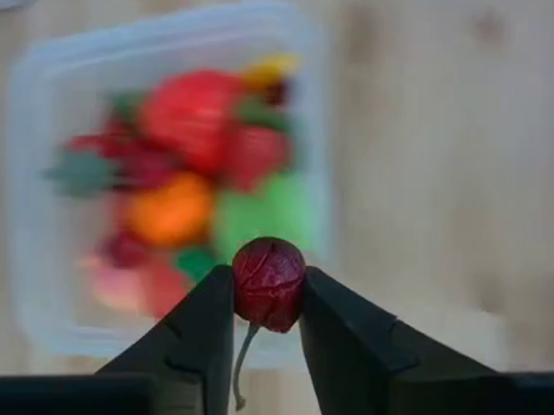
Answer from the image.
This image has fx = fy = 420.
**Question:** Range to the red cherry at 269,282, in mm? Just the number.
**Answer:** 95

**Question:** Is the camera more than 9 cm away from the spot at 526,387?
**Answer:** No

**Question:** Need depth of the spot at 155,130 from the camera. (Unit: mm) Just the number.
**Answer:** 219

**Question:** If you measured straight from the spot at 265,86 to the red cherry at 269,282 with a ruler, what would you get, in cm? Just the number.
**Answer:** 13.9

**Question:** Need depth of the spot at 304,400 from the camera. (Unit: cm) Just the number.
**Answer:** 26.0

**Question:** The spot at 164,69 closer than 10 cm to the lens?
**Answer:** No

